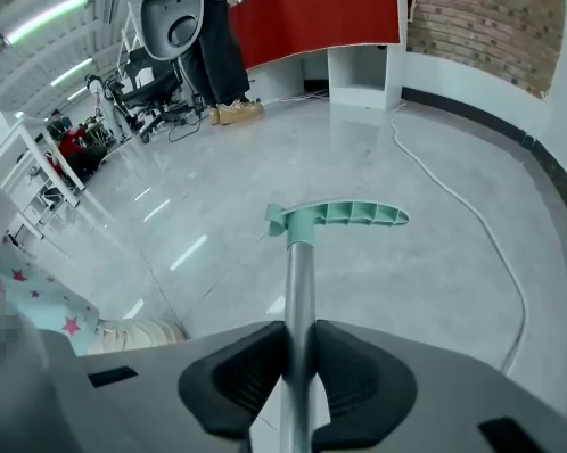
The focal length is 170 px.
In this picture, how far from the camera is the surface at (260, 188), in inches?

Roughly 15.1 inches.

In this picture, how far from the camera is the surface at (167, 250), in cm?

The depth is 30.8 centimeters.

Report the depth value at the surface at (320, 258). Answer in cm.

Around 23.8 centimeters.

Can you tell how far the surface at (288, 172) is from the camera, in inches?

The camera is 16.0 inches from the surface at (288, 172).

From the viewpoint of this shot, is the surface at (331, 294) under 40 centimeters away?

yes

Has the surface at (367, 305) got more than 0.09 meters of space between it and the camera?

yes

